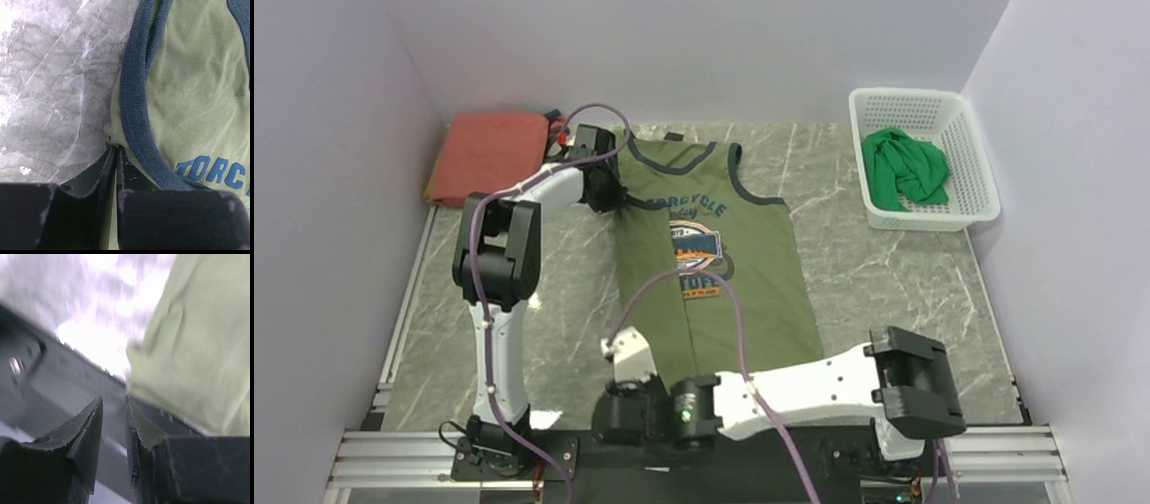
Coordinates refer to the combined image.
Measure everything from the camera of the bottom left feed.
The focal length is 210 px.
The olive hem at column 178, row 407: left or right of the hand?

Right

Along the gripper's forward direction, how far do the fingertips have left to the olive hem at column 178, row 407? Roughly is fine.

0.04m

